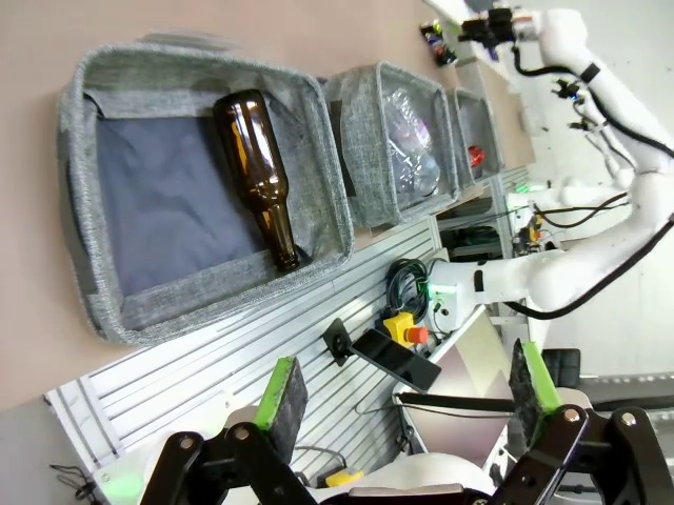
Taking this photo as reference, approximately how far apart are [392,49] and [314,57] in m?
0.291

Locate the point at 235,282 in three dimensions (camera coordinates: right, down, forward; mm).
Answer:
(-106, 25, 387)

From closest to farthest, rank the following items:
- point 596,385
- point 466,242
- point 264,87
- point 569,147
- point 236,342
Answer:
1. point 264,87
2. point 236,342
3. point 466,242
4. point 569,147
5. point 596,385

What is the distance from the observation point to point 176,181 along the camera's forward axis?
343mm

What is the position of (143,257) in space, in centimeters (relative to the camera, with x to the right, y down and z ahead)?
(-17.4, -0.1, 31.3)

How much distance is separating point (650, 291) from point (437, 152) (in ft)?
11.441

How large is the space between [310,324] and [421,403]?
0.828 ft

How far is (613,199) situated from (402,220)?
1.748 metres

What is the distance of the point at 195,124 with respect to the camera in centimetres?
36.0

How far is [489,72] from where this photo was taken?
5.550 ft

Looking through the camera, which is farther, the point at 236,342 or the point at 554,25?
the point at 554,25

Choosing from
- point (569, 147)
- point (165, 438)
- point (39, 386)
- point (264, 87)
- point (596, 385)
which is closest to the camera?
point (39, 386)

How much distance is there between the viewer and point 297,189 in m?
0.446

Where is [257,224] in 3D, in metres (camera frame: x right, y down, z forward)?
(-0.087, -0.037, 0.412)

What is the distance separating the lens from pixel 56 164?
0.251 meters

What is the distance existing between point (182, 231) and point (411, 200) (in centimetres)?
43.1

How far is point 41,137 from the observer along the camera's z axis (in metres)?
0.239

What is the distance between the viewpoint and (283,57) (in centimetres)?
47.3

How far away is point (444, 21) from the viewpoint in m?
1.202

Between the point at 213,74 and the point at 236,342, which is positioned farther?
the point at 236,342

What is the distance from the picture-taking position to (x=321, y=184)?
1.446 feet

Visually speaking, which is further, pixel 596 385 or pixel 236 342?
pixel 596 385

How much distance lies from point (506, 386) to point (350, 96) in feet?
3.585
